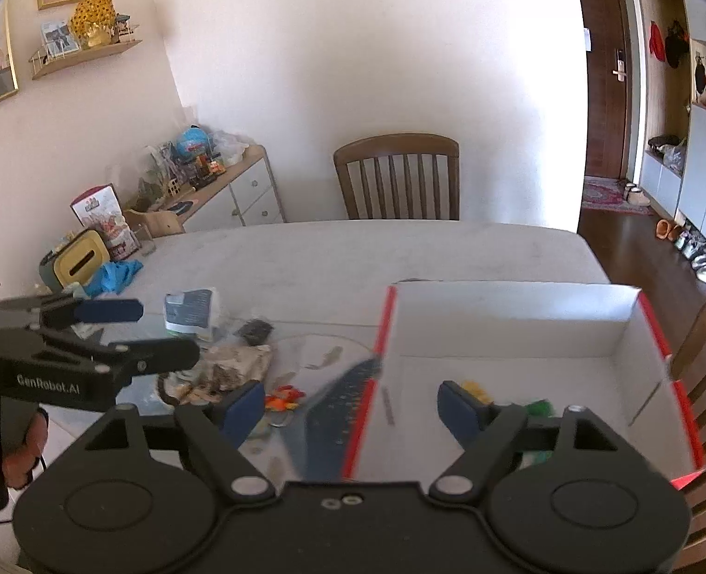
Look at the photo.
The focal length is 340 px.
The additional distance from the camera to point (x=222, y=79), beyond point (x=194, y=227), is twenty-one centimetres.
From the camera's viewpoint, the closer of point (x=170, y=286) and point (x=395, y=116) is point (x=170, y=286).
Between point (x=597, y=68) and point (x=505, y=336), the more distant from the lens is point (x=597, y=68).
